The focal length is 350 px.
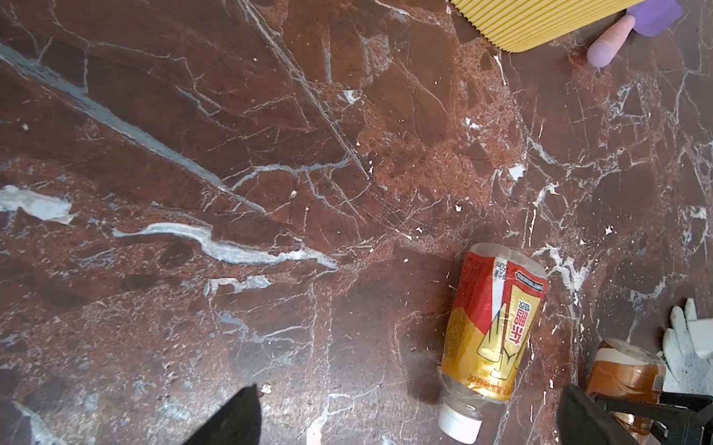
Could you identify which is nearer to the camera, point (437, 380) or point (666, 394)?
point (437, 380)

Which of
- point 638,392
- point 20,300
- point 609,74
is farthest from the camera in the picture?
point 609,74

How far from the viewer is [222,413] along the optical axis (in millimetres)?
89

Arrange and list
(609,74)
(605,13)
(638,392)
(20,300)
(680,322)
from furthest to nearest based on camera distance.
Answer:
(680,322)
(609,74)
(638,392)
(605,13)
(20,300)

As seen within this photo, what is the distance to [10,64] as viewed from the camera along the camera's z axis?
7.80 inches

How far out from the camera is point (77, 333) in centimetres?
21.0

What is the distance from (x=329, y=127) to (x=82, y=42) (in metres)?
0.136

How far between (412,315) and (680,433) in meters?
0.230

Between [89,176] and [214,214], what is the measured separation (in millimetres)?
61

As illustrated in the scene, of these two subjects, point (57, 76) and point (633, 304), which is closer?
point (57, 76)

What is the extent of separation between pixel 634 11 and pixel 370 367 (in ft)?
1.558

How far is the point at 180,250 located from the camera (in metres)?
0.224

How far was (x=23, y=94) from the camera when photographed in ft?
0.656

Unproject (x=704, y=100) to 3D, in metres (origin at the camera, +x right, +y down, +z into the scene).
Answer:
(0.528, -0.173, 0.449)

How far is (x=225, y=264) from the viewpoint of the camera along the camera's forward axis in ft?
0.762

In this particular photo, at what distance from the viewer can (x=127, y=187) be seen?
0.705 ft

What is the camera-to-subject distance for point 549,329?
0.334m

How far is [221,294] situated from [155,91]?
4.62 inches

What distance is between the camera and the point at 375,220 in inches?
10.48

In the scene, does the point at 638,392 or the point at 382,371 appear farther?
the point at 638,392

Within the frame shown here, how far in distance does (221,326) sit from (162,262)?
48 mm

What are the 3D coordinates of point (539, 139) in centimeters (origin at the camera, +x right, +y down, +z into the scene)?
(18.6, -7.9, 32.6)

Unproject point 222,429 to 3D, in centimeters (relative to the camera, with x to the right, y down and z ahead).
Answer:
(-2.8, 4.3, 8.4)
